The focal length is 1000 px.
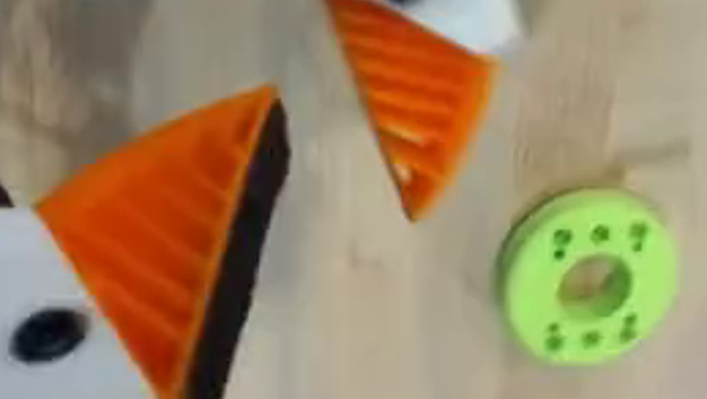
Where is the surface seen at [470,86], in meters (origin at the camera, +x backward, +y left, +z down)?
(-0.247, -0.029, -0.028)

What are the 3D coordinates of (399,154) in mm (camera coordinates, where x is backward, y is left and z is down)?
(-260, -12, -12)

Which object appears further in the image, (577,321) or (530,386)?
(530,386)

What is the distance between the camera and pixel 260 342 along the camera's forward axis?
48.2 centimetres

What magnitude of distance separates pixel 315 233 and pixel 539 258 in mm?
103

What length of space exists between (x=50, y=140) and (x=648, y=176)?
26.9cm

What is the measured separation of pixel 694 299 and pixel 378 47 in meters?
0.33

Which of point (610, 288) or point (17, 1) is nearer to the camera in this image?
point (17, 1)

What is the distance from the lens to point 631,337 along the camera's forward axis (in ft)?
1.61

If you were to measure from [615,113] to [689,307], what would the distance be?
0.12 metres

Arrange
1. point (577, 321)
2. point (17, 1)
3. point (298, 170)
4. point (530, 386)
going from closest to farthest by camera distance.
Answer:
point (17, 1)
point (298, 170)
point (577, 321)
point (530, 386)

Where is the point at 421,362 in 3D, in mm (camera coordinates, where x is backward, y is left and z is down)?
(-501, -35, 78)

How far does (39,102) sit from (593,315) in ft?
0.88

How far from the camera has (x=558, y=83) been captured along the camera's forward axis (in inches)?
17.55

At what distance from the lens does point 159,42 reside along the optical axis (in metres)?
0.41

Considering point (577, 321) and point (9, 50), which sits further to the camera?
point (577, 321)

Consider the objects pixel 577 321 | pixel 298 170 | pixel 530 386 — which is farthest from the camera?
pixel 530 386

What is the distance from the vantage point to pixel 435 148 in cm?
25.7

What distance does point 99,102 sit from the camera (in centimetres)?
41.9

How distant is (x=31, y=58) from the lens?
0.41 metres

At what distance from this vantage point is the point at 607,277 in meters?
0.49

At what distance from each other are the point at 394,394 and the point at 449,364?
30mm

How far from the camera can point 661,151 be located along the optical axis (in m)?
0.47
